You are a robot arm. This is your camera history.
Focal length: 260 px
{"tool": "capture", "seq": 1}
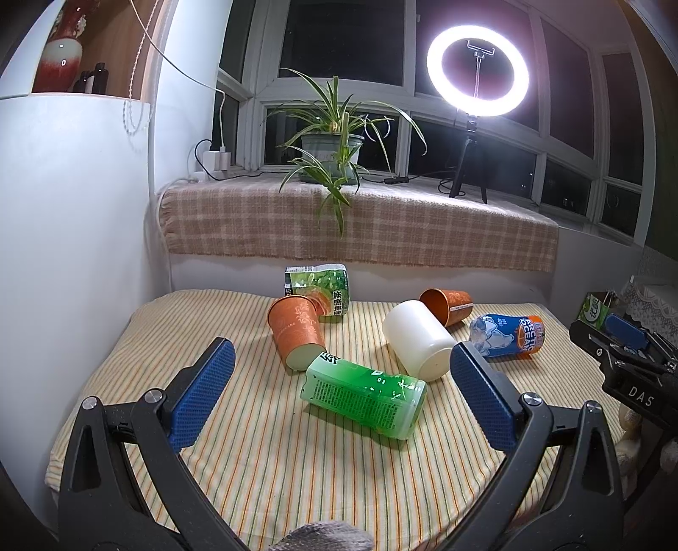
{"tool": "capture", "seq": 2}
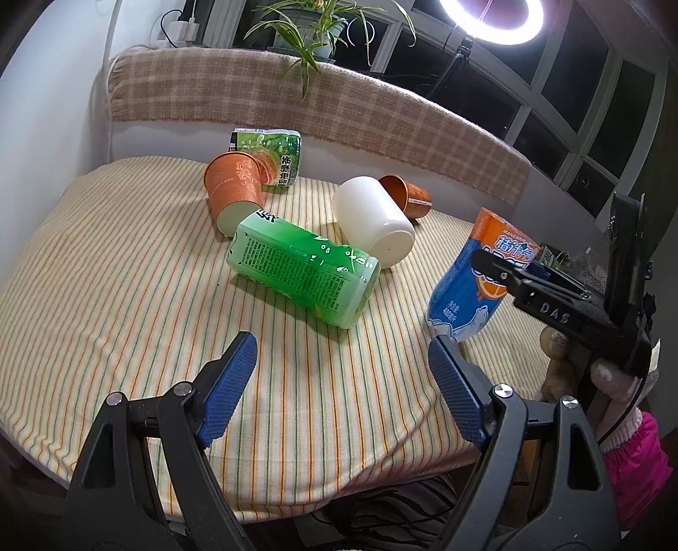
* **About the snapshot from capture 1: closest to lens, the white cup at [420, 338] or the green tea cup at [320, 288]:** the white cup
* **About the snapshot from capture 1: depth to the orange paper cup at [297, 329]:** 0.300 metres
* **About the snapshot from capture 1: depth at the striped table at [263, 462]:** 0.185 metres
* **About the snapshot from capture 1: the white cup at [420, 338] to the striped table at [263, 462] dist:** 0.217 metres
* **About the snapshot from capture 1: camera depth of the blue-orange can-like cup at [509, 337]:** 0.309 metres
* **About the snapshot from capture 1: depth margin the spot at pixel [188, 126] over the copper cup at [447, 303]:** 0.121 metres
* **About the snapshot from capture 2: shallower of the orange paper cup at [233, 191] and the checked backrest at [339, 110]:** the orange paper cup
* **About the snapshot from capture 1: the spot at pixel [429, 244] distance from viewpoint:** 0.481 metres
